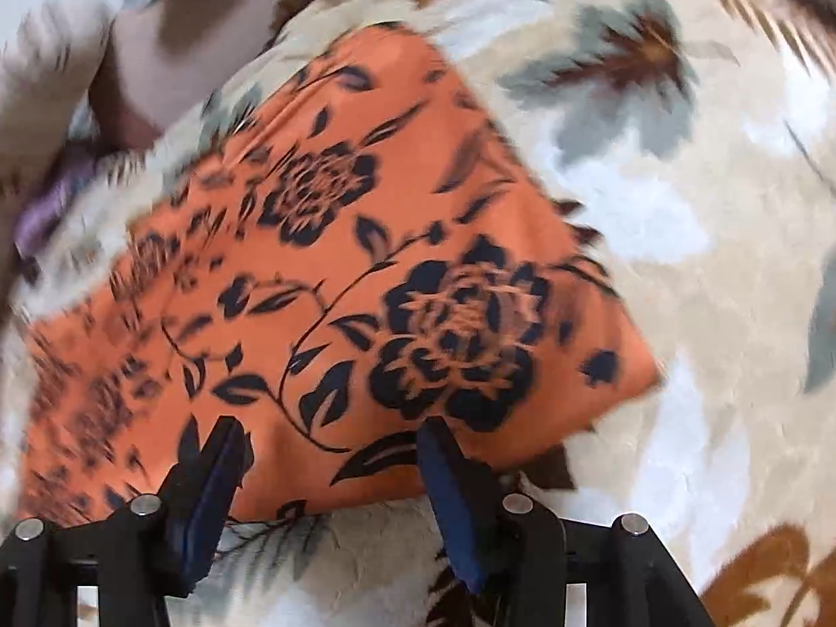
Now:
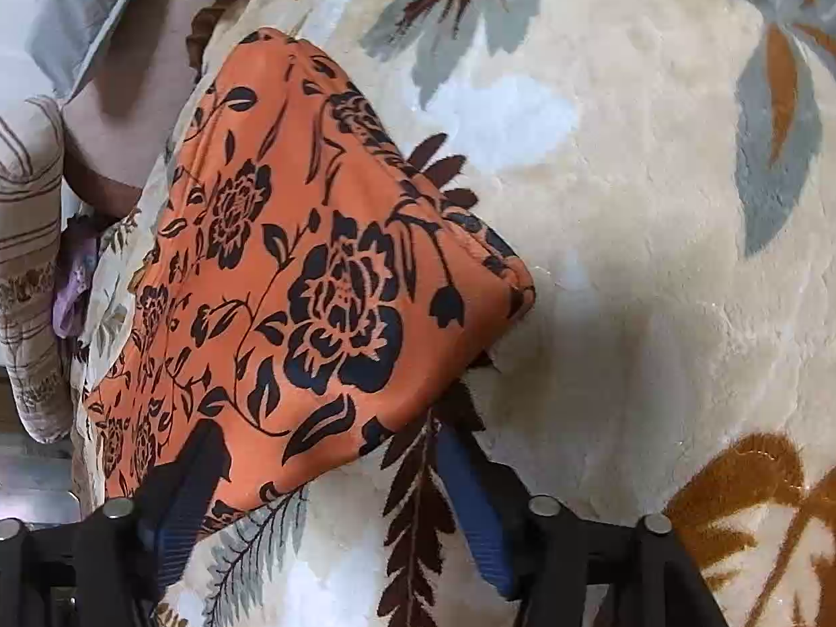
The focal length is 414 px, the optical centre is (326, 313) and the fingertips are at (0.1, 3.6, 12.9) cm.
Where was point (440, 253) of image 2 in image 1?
[609, 318]
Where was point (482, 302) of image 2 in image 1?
[637, 375]
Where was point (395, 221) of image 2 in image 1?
[565, 271]
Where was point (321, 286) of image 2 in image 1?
[433, 303]
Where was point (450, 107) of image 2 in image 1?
[591, 182]
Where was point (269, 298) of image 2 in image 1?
[353, 295]
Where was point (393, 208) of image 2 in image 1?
[565, 257]
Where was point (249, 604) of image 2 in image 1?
[203, 621]
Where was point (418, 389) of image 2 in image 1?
[535, 441]
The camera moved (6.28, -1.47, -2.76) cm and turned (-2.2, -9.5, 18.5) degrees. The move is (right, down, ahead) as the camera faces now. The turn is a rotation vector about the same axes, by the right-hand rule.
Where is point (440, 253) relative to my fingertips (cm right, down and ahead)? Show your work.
In image 1: (609, 318)
Lens distortion: too large to triangulate
Estimated depth ≈ 12.6 cm
Right of the camera = (x - centre x) · depth / focal length = (440 - 326) · 12.6 / 414 = 3.5 cm
Down from the camera = (y - centre y) · depth / focal length = (253 - 313) · 12.6 / 414 = -1.8 cm
Offset = (right, down, depth) - fingertips = (3.5, -1.8, 12.6) - (0.1, 3.6, 12.9) = (3.4, -5.4, -0.3) cm
Would the fingertips close on that exact spot? no
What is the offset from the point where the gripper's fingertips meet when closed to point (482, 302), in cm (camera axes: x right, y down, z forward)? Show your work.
In image 1: (637, 375)
Lens distortion: too large to triangulate
Estimated depth ≈ 11.4 cm
Right of the camera ≈ 4.5 cm
Down from the camera ≈ -0.3 cm
Offset = (right, down, depth) - fingertips = (4.5, -0.3, 11.4) - (0.1, 3.6, 12.9) = (4.4, -3.9, -1.5) cm
Would the fingertips close on that exact spot? no
